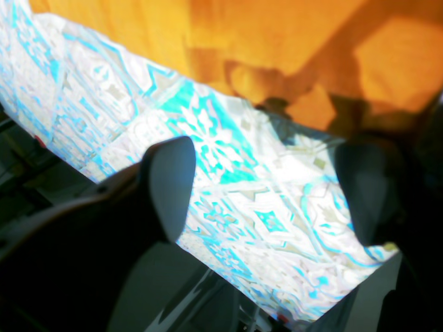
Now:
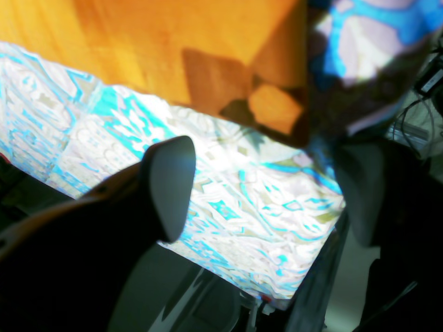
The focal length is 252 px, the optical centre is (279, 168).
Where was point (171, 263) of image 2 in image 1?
[179, 264]
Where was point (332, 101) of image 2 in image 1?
out of view
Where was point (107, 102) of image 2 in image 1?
[180, 100]
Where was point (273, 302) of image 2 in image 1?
[290, 324]
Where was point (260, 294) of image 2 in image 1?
[277, 312]
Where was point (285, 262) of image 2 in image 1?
[325, 285]
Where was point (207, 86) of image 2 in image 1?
[307, 93]
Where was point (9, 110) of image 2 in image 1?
[63, 95]
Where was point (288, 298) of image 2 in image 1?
[310, 323]
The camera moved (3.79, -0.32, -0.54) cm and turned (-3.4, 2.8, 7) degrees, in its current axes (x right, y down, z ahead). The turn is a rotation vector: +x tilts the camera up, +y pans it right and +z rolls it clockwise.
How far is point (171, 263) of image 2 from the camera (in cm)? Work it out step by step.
Match in image 1: (179, 264)
Lens distortion: small
Without the rotation = (179, 264) rotated by (3.4, -2.8, -7) degrees = (179, 261)
Shift in x = 179 - 171 = 8 px, too small to triangulate
Depth by eye ~ 203.6 cm
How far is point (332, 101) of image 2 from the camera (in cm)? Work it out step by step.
Match in image 1: out of view, so can't triangulate
Depth by eye ~ 10.0 cm
